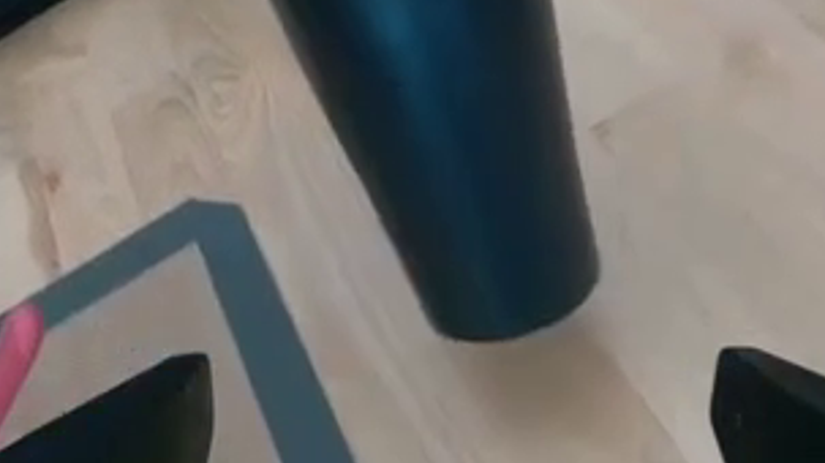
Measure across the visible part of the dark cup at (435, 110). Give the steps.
Actual size ≈ 6.2 cm
Opposite edges: (341, 141), (559, 72)
Apparent size = √((559 − 341)² + (141 − 72)²) = 229 px
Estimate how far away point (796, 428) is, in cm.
8.8
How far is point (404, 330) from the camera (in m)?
0.34
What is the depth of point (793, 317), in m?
0.29
